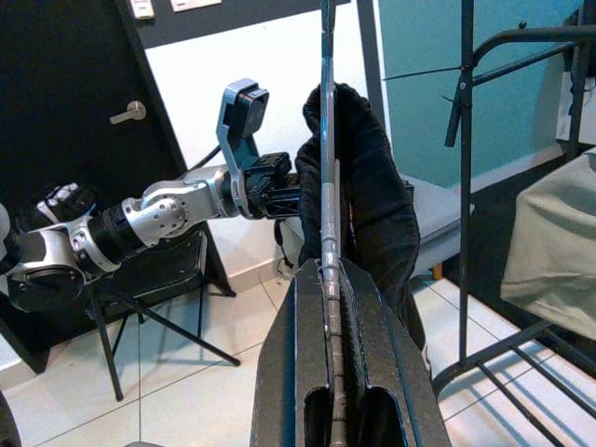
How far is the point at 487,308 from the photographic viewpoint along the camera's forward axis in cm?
108.6

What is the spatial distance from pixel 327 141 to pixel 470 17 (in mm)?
656

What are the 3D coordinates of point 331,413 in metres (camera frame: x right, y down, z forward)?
(0.006, 0.035, 0.067)

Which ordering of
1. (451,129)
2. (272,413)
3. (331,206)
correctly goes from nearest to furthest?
(272,413)
(331,206)
(451,129)

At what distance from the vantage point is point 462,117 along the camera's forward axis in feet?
2.28

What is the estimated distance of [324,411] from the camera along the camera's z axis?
66 mm

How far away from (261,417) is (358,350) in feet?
0.07

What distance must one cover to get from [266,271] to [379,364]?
136.3 centimetres

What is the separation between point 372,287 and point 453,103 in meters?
0.71

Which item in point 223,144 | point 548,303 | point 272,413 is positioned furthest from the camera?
point 548,303

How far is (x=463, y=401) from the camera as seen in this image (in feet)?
2.98

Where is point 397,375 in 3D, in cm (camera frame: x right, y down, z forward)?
(1.8, 2.8, 6.7)

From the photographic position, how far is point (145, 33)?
1010 mm

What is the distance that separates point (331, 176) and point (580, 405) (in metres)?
1.07

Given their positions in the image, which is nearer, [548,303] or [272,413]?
[272,413]

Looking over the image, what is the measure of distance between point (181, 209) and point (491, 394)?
35.86 inches

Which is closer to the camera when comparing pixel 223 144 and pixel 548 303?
pixel 223 144

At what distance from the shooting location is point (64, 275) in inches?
13.27

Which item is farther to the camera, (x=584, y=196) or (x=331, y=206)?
(x=584, y=196)

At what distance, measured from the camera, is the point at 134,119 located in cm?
107.9

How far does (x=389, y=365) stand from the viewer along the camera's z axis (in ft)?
0.22

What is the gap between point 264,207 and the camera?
34.6 cm

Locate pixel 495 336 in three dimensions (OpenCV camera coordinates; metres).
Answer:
(0.544, 0.325, 1.019)
